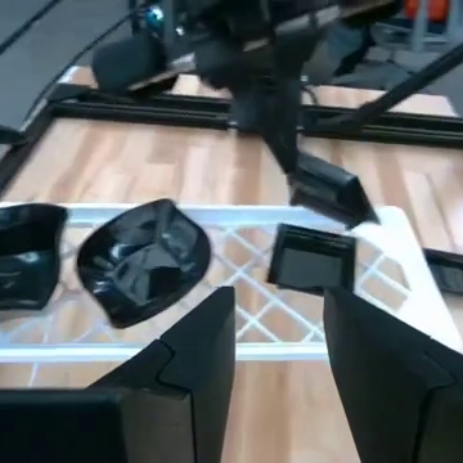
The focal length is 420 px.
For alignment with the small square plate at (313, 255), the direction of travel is right.
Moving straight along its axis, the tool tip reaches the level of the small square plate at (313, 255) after 7.8 inches.
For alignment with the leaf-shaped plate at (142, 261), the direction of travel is left.
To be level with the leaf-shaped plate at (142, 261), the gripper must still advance 6.4 inches.
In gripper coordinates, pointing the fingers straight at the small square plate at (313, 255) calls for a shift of 1.6 inches right and 2.7 inches down.
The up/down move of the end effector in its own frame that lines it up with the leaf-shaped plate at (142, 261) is 2.3 inches down.
